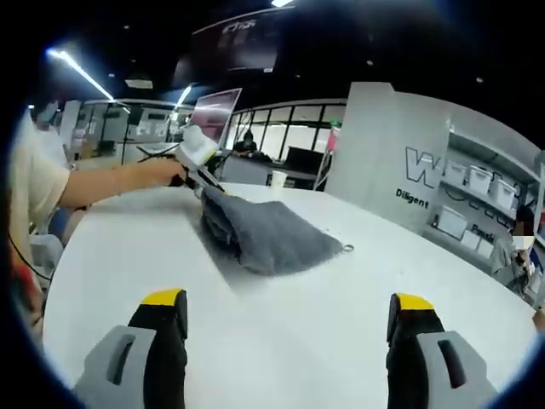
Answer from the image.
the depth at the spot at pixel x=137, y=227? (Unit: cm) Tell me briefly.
Seen from the camera, the spot at pixel x=137, y=227 lies at a depth of 25 cm.
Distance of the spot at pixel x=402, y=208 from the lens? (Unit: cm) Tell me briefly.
The camera is separated from the spot at pixel x=402, y=208 by 214 cm.
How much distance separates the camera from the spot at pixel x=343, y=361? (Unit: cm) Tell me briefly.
The camera is separated from the spot at pixel x=343, y=361 by 13 cm.
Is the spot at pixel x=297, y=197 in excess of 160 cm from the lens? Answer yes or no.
no
